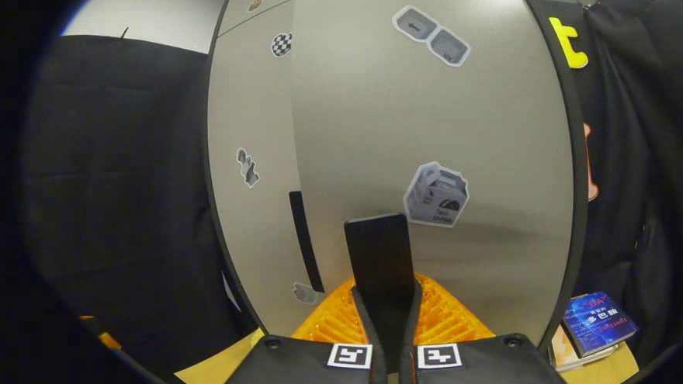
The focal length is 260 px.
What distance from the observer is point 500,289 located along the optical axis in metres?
0.206

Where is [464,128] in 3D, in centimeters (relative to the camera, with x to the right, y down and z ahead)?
(10.5, -6.2, 18.9)

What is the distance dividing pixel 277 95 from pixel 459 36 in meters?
0.231

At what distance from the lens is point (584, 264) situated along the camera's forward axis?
0.549 meters

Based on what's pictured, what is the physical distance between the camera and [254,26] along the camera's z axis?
299 millimetres

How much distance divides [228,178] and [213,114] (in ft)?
0.382

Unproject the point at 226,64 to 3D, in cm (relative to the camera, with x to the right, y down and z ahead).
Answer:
(-20.0, -22.1, 32.2)

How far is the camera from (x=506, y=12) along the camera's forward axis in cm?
15.3

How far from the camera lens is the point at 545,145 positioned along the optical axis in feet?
0.575

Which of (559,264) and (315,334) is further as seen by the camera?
(559,264)

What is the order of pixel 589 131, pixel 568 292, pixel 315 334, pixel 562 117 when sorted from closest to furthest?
pixel 315 334, pixel 562 117, pixel 568 292, pixel 589 131

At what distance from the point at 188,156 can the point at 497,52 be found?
1134mm

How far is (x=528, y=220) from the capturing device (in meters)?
0.190

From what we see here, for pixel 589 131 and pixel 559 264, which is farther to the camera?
pixel 589 131

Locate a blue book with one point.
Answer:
[598,325]

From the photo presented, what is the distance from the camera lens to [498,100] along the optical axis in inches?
7.03

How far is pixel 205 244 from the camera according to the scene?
94.5 cm
